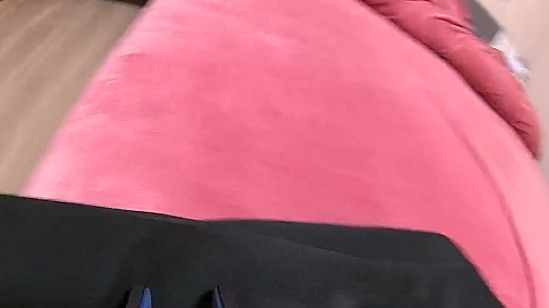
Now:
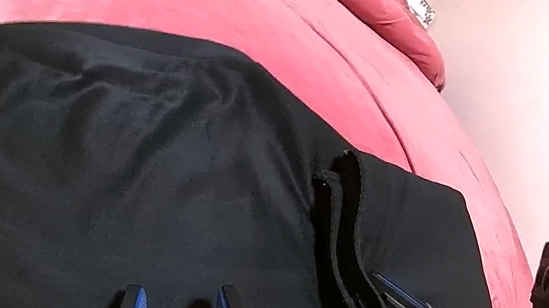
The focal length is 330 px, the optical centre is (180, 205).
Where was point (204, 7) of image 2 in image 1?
[372, 121]
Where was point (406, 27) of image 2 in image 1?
[512, 97]
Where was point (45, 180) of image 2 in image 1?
out of view
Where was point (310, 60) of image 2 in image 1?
[458, 180]
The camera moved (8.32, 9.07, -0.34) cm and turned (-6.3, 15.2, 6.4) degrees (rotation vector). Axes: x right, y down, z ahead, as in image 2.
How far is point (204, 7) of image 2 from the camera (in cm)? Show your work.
In image 1: (372, 121)
Lens distortion: too large to triangulate
Depth ≈ 34.5 cm
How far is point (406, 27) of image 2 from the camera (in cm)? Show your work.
In image 1: (512, 97)
Lens distortion: too large to triangulate
Depth ≈ 105.6 cm
